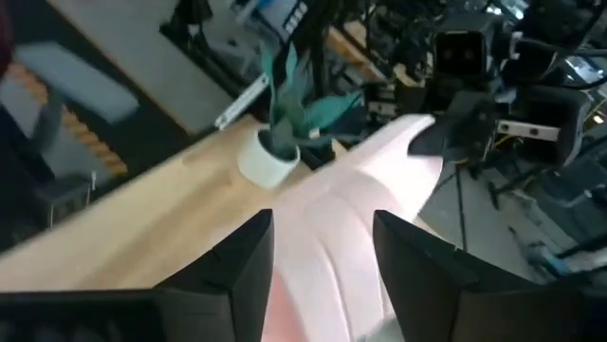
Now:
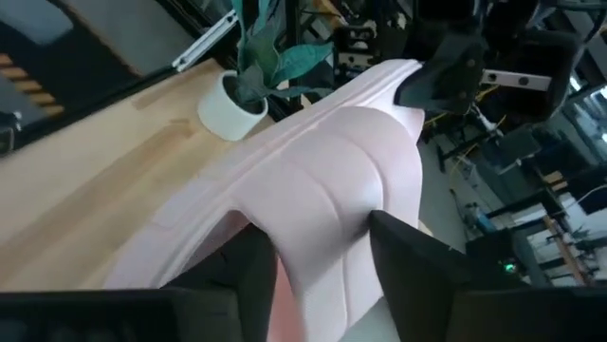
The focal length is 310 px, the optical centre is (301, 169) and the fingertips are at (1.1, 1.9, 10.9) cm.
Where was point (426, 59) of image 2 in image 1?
[440, 113]
